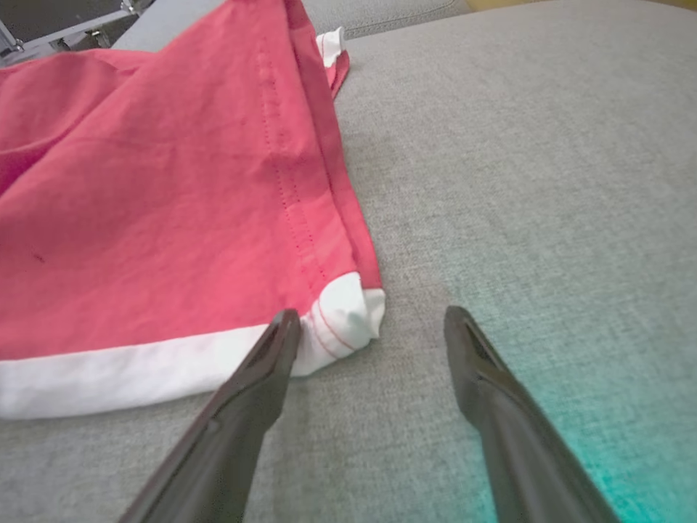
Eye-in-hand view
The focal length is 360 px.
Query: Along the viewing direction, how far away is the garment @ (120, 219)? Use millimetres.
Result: 117 millimeters
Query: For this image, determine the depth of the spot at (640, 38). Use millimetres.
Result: 206 millimeters
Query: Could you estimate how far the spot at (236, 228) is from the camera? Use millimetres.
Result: 121 millimeters
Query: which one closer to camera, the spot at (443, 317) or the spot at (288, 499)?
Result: The spot at (288, 499)
